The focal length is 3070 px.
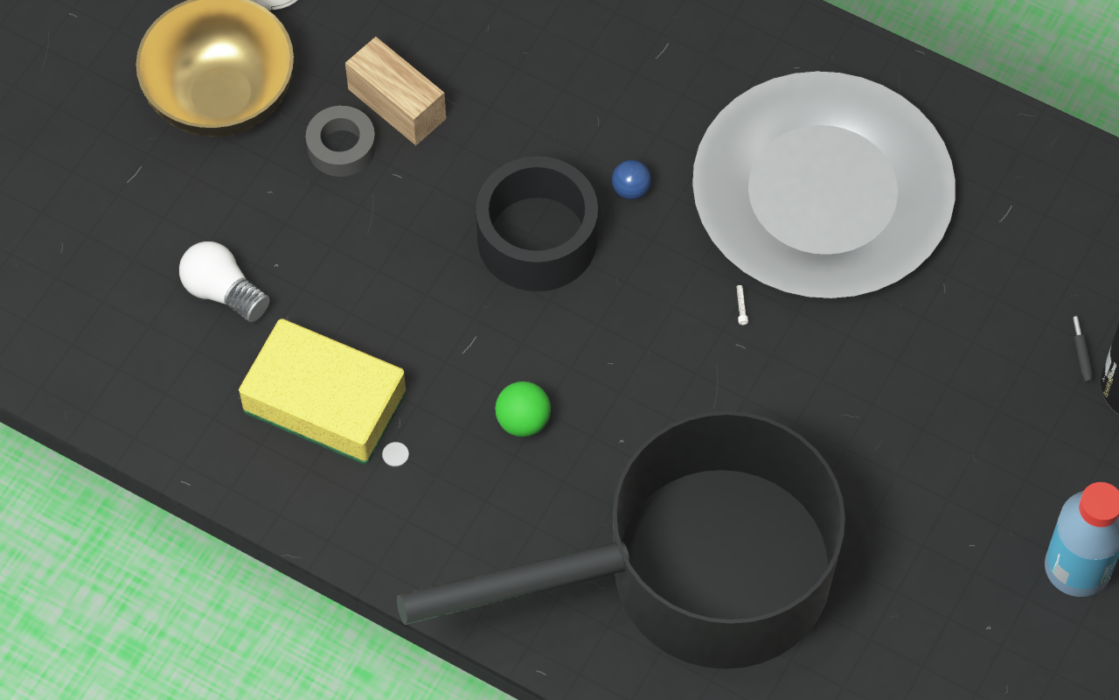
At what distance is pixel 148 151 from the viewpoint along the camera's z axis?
8.204 feet

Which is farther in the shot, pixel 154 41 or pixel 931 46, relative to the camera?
pixel 931 46

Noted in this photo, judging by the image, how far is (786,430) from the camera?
227.7 centimetres

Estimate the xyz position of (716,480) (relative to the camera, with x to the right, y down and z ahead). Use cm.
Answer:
(12.0, 10.0, 235.8)

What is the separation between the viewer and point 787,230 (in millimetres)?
2460

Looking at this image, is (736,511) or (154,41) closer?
(736,511)

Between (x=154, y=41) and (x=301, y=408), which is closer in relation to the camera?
(x=301, y=408)

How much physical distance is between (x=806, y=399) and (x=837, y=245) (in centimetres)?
13.8

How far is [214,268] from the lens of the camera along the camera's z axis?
94.57 inches

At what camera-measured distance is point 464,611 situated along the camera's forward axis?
2314 millimetres

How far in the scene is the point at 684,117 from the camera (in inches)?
98.97

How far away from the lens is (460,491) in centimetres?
236.0

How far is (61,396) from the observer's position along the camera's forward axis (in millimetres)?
2398

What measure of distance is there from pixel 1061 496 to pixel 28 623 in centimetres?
110.4

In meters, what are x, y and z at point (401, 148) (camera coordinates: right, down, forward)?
(-0.128, -0.164, 2.501)

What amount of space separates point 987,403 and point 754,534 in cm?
21.7

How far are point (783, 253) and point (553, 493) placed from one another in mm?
276
